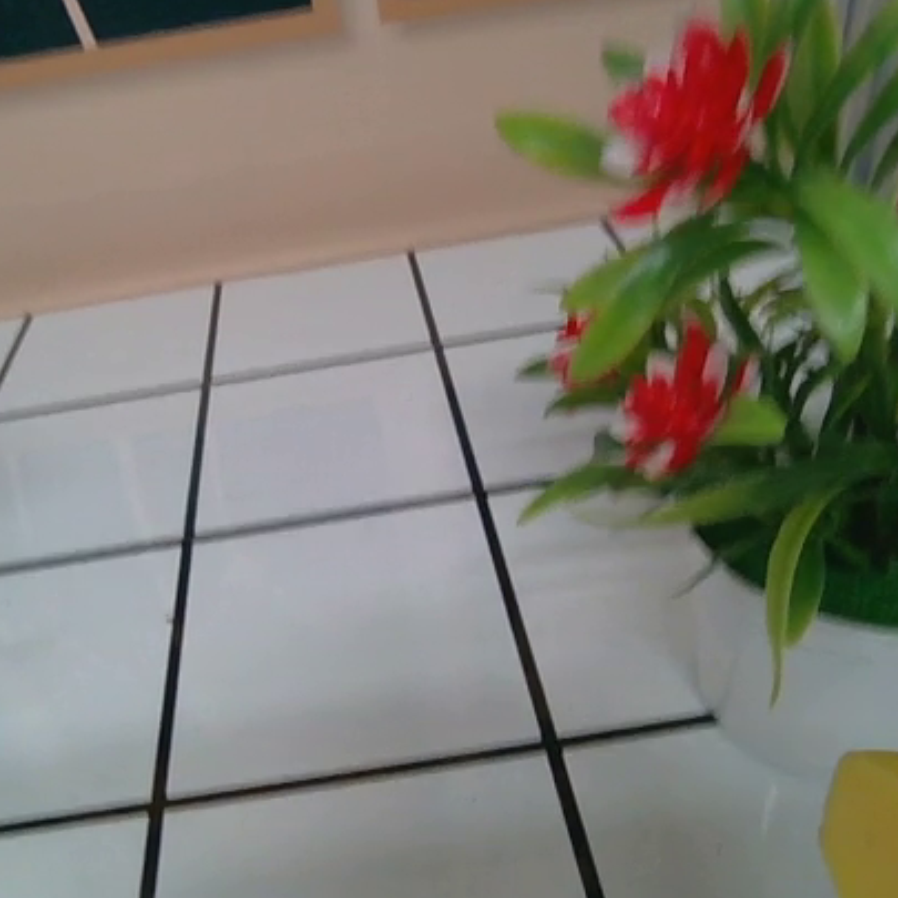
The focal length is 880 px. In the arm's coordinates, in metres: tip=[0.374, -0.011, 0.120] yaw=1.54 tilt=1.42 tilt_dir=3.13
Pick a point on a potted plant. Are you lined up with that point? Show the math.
Potted plant: at (821, 451)
Where the gripper would land if lowered straight down: below the image
Gap right in the image: about 0.076 m
Gap up in the image: about 0.073 m
Image right, in the arm's axes = (cos(yaw), sin(yaw)) = (cos(1.54), sin(1.54)) = (0.031, 1.000)
Image up, in the arm's axes = (-sin(yaw), cos(yaw)) = (-1.000, 0.031)
Move = gap right * image right + gap up * image up = 0.076 * (0.031, 1.000) + 0.073 * (-1.000, 0.031) = (-0.071, 0.078) m
New position = tip + move = (0.374, -0.011) + (-0.071, 0.078) = (0.303, 0.067) m
Distance to move = sqrt((-0.071)^2 + 0.078^2) = 0.105 m
Lined up (within 0.02 m)? 0.105 >= 0.02, so no
